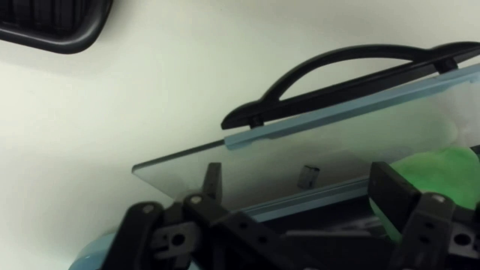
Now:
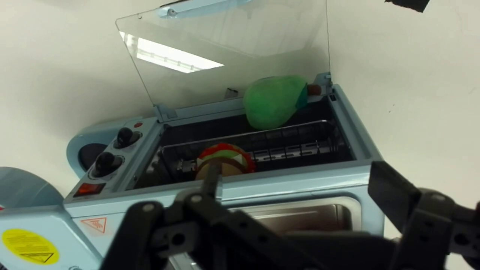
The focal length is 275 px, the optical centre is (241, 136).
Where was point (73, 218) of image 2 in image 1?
out of view
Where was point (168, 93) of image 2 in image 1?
hidden
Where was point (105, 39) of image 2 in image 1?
[130, 114]
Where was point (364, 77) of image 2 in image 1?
out of view
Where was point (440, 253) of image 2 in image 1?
on the gripper
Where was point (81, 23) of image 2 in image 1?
[97, 95]
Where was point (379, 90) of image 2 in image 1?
out of view
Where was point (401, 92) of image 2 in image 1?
out of view
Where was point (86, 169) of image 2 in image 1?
out of view
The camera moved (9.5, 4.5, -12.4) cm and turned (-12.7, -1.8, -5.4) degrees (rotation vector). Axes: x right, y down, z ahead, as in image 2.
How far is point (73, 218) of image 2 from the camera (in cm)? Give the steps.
Match in image 1: out of view, so can't triangulate
Estimated depth ≈ 28.5 cm
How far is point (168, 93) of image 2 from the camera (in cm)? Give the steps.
Match in image 1: hidden, so can't triangulate
Estimated depth ≈ 42.3 cm
